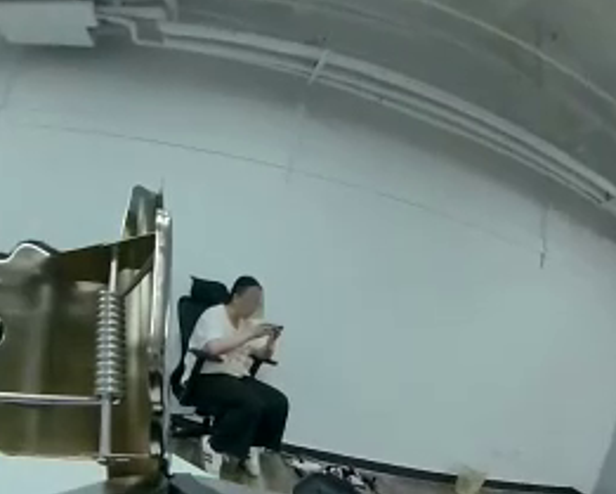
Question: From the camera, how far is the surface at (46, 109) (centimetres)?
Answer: 228.9 centimetres, roughly.

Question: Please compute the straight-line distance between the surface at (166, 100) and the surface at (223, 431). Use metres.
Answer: Just about 2.416 metres.

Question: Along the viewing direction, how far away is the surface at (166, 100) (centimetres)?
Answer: Approximately 257.7 centimetres.

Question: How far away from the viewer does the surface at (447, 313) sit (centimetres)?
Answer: 290.5 centimetres, roughly.

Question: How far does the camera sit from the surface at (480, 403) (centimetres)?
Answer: Depth: 289.9 centimetres.

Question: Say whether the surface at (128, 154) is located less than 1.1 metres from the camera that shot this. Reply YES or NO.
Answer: NO

